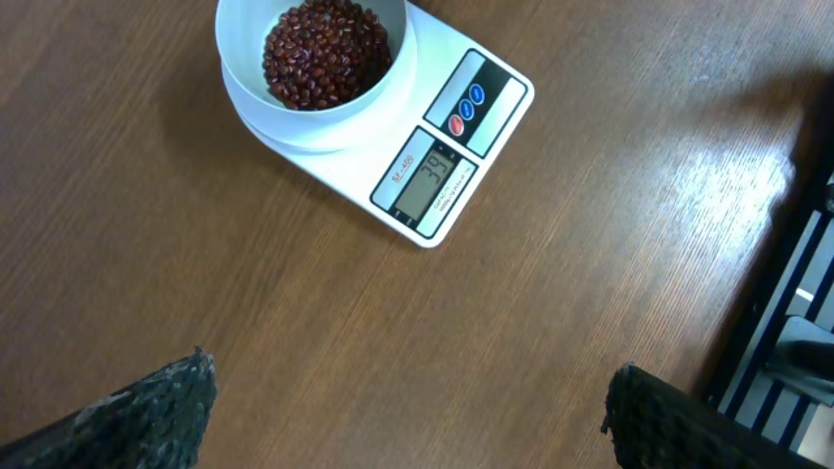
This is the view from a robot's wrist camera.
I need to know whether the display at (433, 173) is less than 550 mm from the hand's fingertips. yes
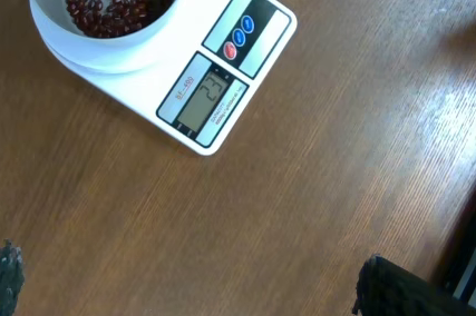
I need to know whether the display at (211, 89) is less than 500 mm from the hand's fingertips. yes
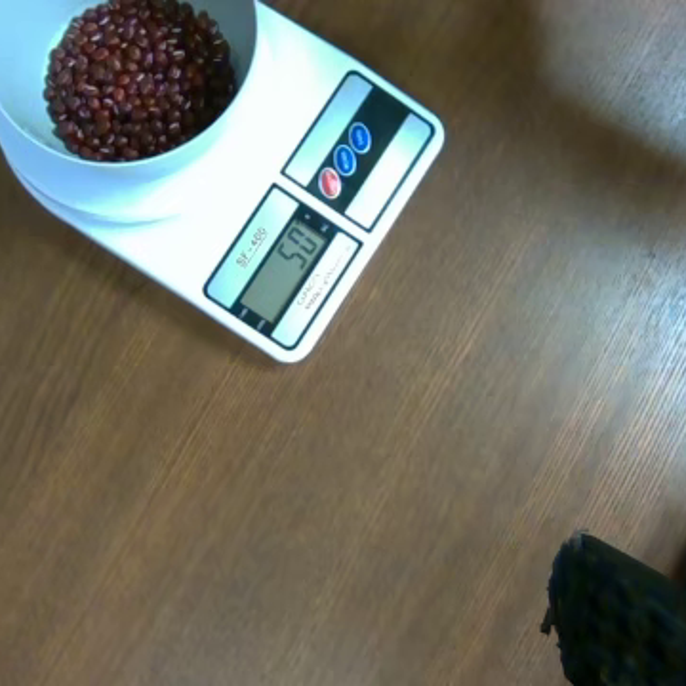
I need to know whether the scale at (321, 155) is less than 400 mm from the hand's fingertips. yes
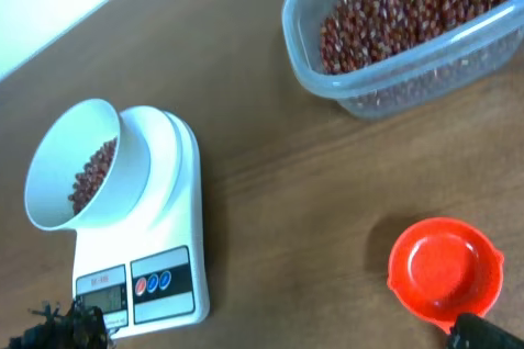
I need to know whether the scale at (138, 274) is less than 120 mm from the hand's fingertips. no
